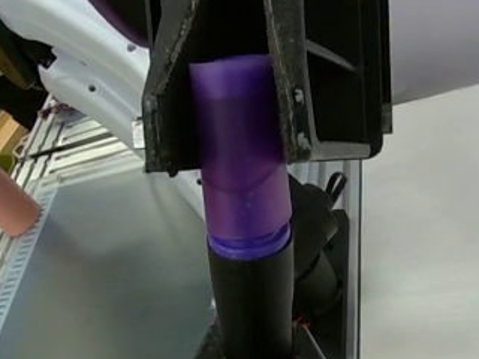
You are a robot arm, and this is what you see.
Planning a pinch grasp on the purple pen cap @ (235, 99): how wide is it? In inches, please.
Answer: Roughly 0.5 inches.
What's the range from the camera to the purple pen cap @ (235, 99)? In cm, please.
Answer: Roughly 9.1 centimeters.
